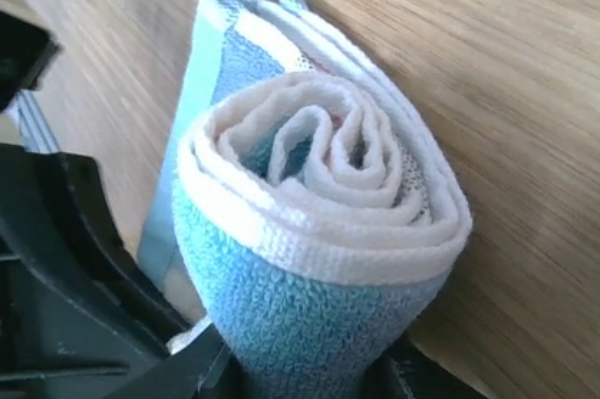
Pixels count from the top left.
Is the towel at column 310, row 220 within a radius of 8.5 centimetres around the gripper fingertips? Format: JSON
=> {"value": true}
